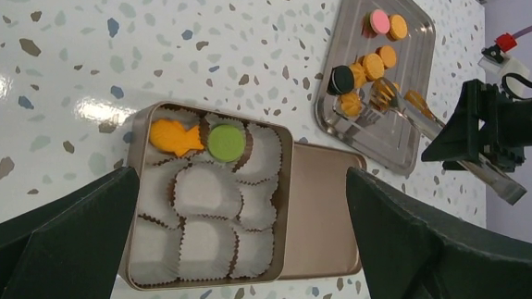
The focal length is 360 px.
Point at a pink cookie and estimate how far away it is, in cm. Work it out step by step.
Pixel: (378, 18)
Endpoints: (379, 9), (379, 33)
Apparent size = 33 - 9 = 24 px
True size ≈ 4.5 cm
Depth = focal length · true size / apparent size = 360 · 4.5 / 24 = 67.5 cm
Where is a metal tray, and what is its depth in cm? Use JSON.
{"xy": [389, 140], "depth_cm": 64.5}
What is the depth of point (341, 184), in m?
0.56
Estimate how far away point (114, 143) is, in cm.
38.6
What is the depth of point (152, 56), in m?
0.42
